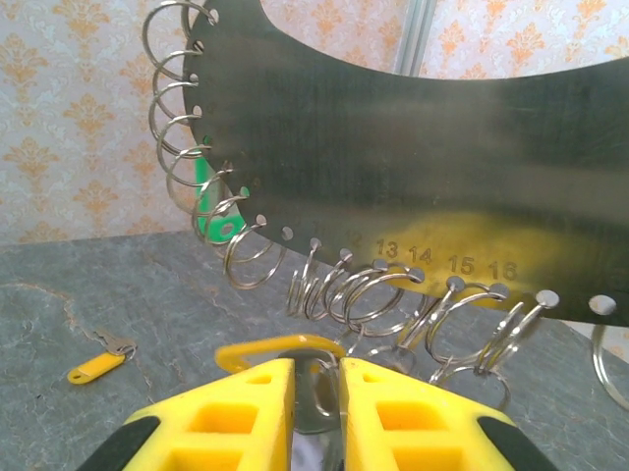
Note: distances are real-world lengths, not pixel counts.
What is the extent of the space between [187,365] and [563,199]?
36.0 centimetres

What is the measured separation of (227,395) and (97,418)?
0.300m

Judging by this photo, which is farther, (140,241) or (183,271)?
(140,241)

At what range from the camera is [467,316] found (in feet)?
1.680

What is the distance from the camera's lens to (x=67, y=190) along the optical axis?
56.0cm

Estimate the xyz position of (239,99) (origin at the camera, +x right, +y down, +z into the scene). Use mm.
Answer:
(-22, -38, 108)

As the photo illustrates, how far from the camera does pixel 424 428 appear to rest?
0.072m

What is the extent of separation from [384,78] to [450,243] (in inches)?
1.63

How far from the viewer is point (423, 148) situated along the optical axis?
3.44 inches

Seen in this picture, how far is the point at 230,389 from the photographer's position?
0.242 feet

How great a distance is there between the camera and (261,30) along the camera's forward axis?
0.100 metres

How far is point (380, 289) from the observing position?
1.759 feet

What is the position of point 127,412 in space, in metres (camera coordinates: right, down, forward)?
(-0.155, 0.146, 0.308)

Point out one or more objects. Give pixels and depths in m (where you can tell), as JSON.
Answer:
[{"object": "green tag", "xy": [211, 218]}, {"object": "keyring", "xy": [374, 277]}, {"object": "yellow key", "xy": [96, 366], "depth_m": 0.337}]

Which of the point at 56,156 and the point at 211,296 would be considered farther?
the point at 56,156

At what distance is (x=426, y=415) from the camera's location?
7.1cm

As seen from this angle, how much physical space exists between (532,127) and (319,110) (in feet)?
0.159

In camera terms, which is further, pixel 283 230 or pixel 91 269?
pixel 91 269
